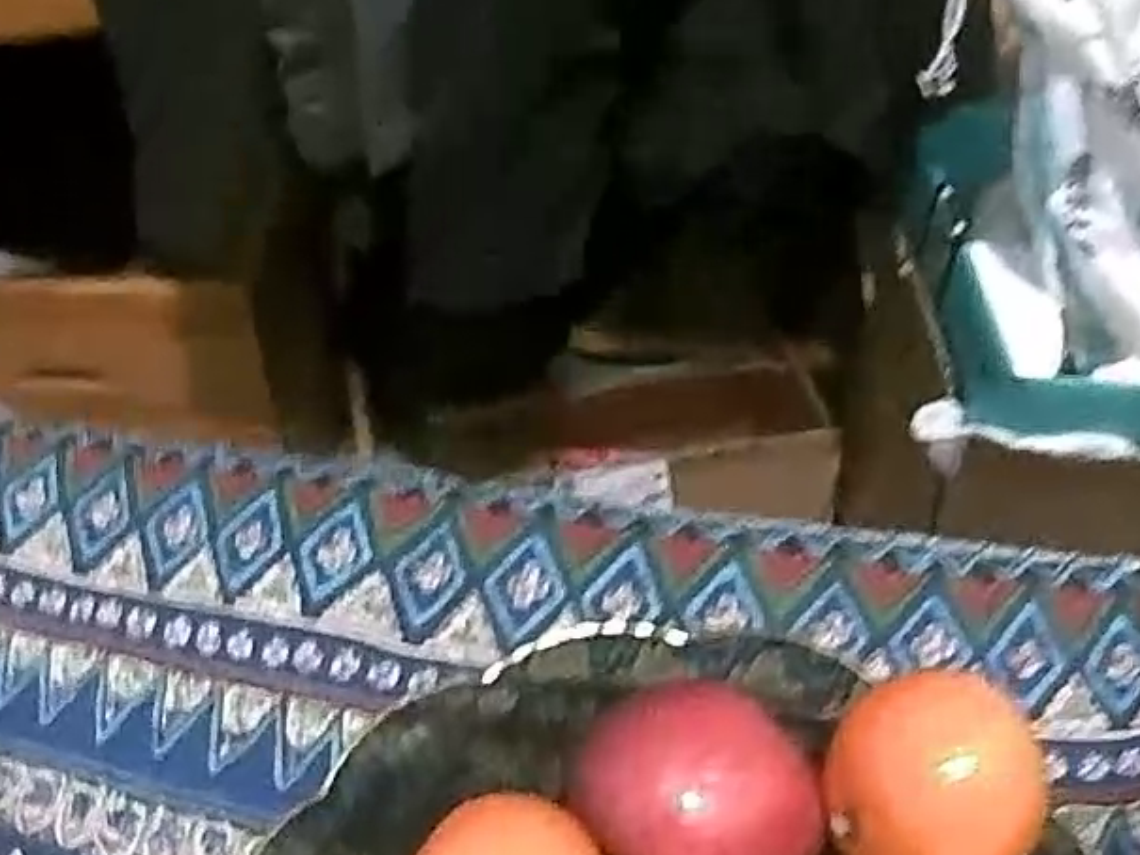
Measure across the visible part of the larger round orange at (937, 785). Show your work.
Real size ≈ 5.9 cm
Endpoints: (822, 789), (1048, 782)
Apparent size = √((1048 - 822)² + (789 - 782)²) = 226 px
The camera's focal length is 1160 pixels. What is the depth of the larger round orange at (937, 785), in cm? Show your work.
Depth = focal length × real size / apparent size = 1160 × 5.9 / 226 = 30.3 cm
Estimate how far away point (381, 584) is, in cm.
40.2
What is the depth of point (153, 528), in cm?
41.1
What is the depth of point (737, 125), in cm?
62.4
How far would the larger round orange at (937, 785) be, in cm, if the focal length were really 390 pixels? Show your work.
Depth = focal length × real size / apparent size = 390 × 5.9 / 226 = 10.2 cm
